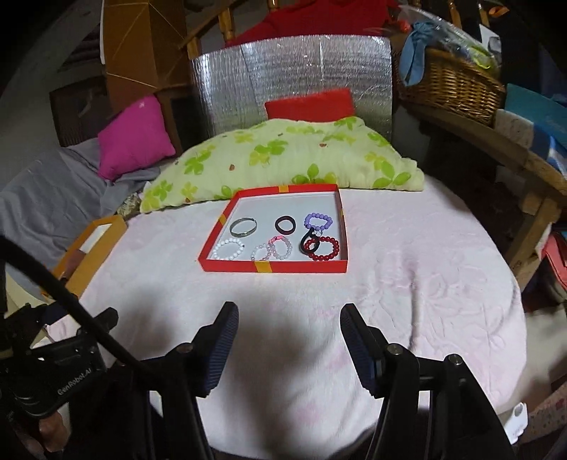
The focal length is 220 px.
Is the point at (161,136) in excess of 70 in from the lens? No.
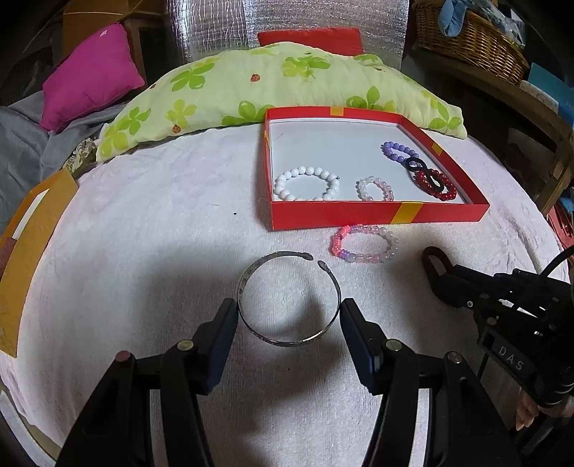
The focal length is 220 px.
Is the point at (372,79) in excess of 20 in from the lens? No.
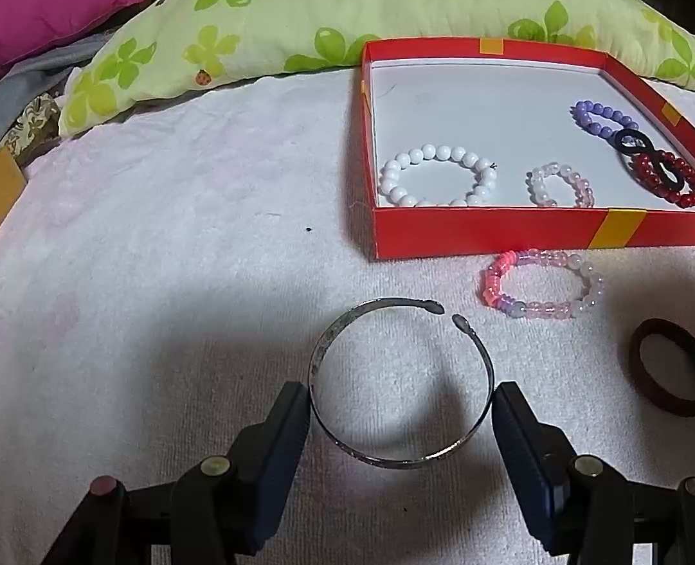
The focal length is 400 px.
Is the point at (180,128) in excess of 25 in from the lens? No.
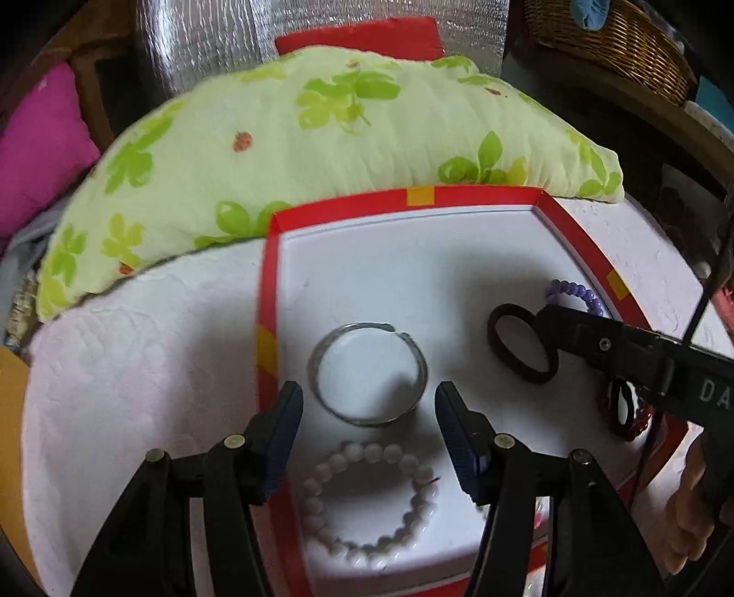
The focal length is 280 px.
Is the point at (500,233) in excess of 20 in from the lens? No.
